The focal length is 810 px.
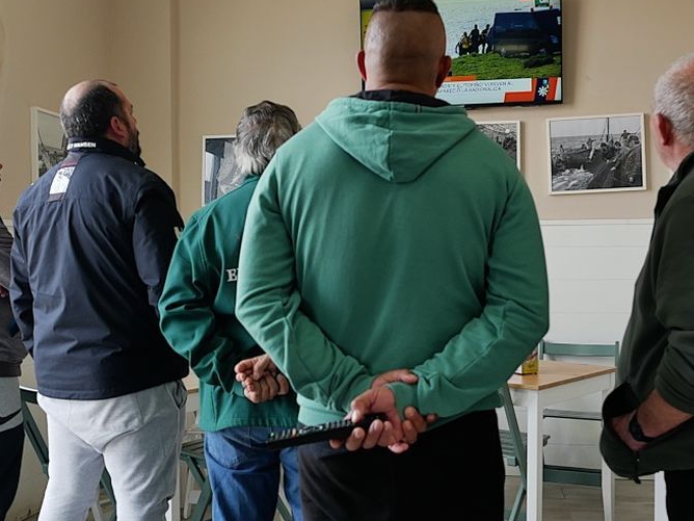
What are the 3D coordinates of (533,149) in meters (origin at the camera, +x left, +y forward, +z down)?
(-1.13, 4.88, -0.67)

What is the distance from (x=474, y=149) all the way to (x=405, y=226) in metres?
0.19

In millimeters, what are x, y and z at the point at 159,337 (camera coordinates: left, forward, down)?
(502, 2194, 207)

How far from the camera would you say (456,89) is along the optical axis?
4900mm

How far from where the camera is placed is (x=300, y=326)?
1.37 m

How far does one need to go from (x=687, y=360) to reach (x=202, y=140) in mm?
4305

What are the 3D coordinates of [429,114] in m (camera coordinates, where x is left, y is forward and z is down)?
(-0.14, 1.37, -0.25)

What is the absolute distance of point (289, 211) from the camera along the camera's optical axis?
55.2 inches

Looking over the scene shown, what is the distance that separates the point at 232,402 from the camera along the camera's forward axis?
6.62 ft

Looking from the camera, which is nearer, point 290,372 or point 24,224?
point 290,372

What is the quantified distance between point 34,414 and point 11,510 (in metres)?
0.46

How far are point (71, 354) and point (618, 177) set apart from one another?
3.54 m

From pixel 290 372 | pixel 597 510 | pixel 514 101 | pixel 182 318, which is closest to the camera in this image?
pixel 290 372

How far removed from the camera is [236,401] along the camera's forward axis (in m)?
2.01

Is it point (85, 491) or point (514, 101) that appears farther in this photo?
point (514, 101)

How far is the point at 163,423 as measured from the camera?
2210 mm

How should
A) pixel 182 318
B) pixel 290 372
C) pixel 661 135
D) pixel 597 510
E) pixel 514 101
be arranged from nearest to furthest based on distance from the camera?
pixel 290 372
pixel 661 135
pixel 182 318
pixel 597 510
pixel 514 101

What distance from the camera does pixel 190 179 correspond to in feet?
17.5

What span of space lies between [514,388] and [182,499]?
1.83 m

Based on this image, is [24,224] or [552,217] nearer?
[24,224]

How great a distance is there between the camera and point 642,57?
185 inches

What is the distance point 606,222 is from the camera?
4.72m

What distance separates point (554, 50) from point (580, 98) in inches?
12.7
